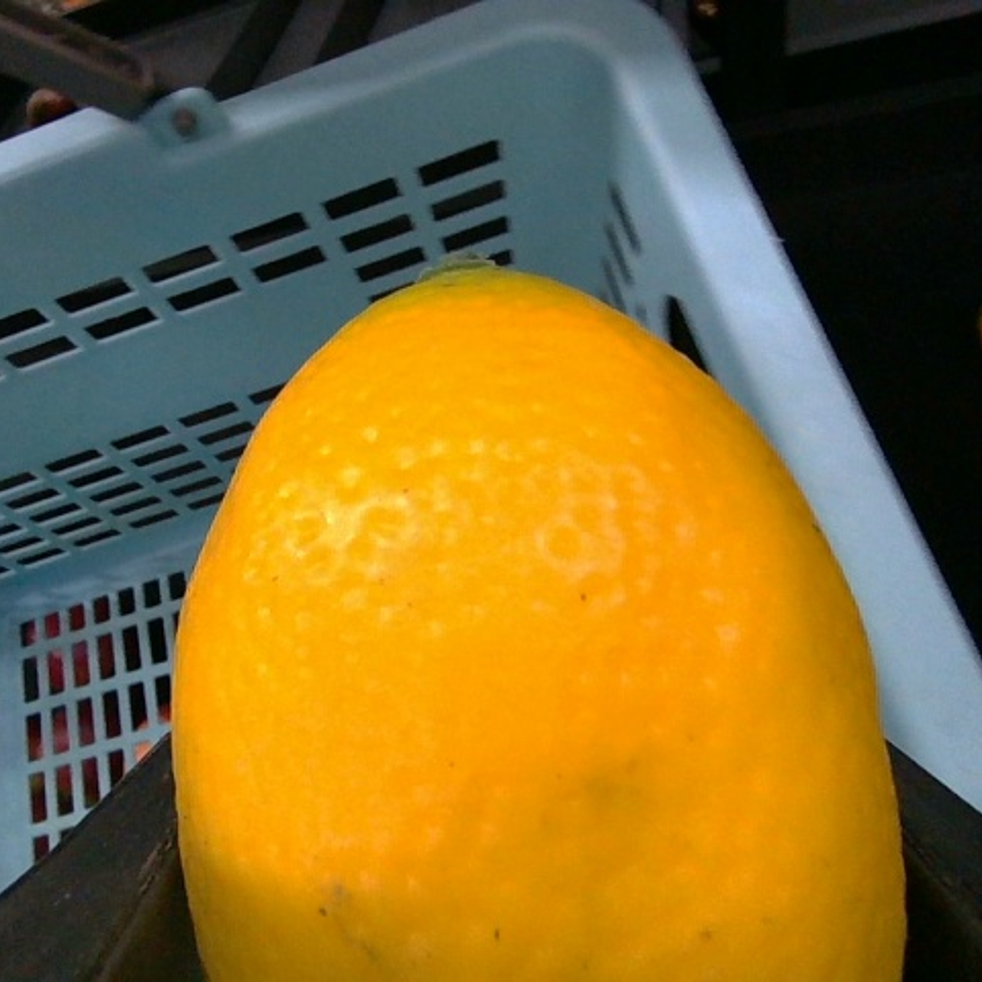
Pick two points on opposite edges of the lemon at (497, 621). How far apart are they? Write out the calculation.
Real size ≈ 6.0 cm
Endpoints: (181, 621), (862, 621)
Size in pixels = 862 − 181 = 681 px
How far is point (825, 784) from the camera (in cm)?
6.1
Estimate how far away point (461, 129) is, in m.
0.22
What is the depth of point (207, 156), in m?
0.22
